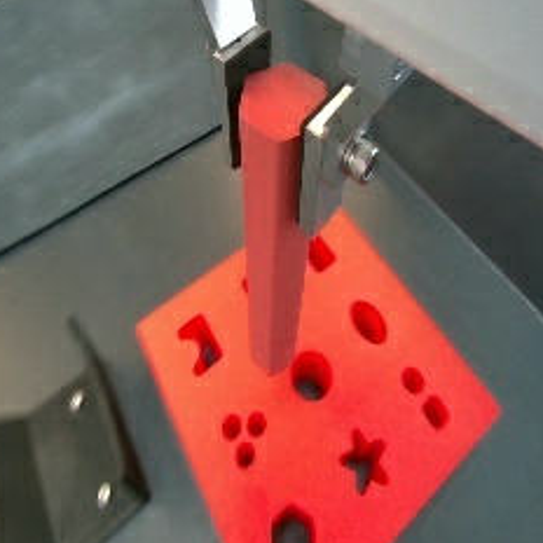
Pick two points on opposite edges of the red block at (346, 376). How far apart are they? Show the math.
Real size ~ 22.9 cm
Edge pixels: (196, 481), (429, 319)
Size in pixels = sqrt((429 - 196)**2 + (481 - 319)**2) = 284 px
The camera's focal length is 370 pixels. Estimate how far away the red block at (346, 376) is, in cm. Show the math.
Distance = focal length * real size / size in pixels = 370 * 22.9 / 284 = 29.8 cm
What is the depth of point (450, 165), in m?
0.422
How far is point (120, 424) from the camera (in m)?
0.320
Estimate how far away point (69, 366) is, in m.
0.372
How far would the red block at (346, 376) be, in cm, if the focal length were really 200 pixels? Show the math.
Distance = focal length * real size / size in pixels = 200 * 22.9 / 284 = 16.1 cm
